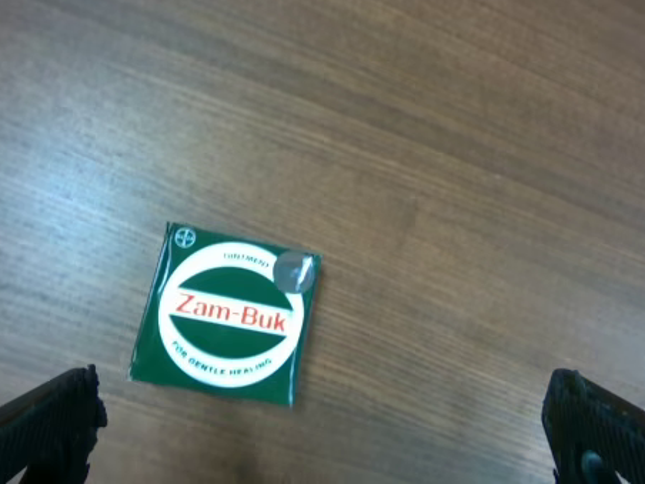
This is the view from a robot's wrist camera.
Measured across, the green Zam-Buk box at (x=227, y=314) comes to 6.3 centimetres.
